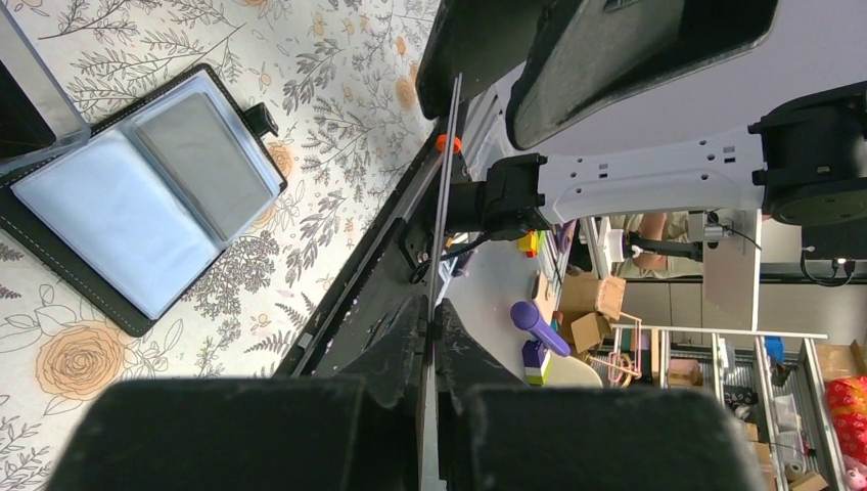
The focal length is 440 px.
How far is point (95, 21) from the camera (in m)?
0.246
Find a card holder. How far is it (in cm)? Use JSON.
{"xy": [112, 210], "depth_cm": 24.3}
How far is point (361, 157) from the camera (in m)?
0.447
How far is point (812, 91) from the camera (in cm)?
62.2
